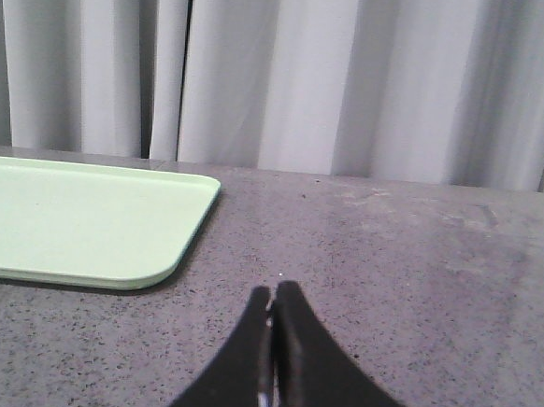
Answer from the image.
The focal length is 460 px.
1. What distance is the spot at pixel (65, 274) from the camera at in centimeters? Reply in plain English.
Looking through the camera, the spot at pixel (65, 274) is about 32.1 centimetres away.
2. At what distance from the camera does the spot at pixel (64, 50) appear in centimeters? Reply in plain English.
The distance between the lens and the spot at pixel (64, 50) is 66.7 centimetres.
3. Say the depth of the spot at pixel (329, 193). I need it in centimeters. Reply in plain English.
The z-distance from the camera to the spot at pixel (329, 193) is 58.7 centimetres.
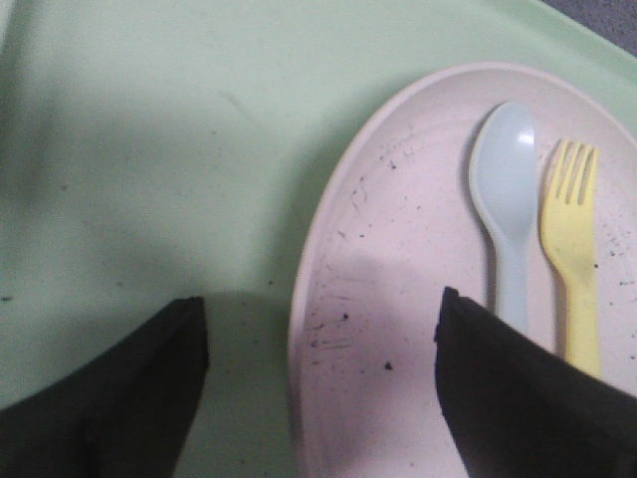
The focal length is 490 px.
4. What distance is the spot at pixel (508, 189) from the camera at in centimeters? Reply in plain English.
Looking through the camera, the spot at pixel (508, 189) is about 18.5 centimetres away.
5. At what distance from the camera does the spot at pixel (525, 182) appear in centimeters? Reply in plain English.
The distance between the lens and the spot at pixel (525, 182) is 18.9 centimetres.
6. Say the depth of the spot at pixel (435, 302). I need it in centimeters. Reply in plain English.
The z-distance from the camera to the spot at pixel (435, 302) is 17.1 centimetres.
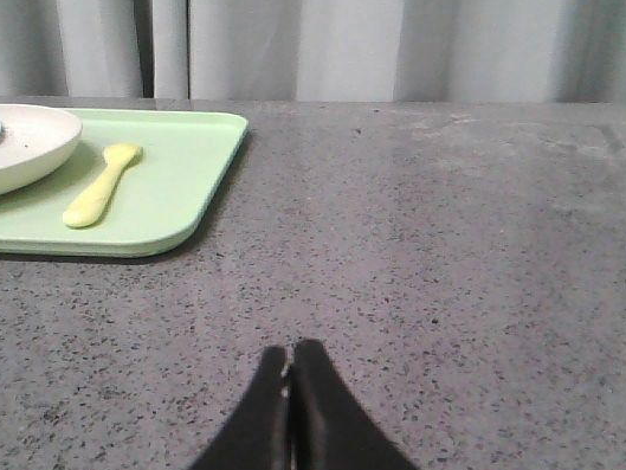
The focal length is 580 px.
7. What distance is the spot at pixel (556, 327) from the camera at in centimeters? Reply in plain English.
Looking through the camera, the spot at pixel (556, 327) is about 27.1 centimetres away.
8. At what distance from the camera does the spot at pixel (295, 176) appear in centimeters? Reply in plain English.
The distance between the lens and the spot at pixel (295, 176) is 43.8 centimetres.
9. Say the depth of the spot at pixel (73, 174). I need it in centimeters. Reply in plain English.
The z-distance from the camera to the spot at pixel (73, 174) is 43.3 centimetres.
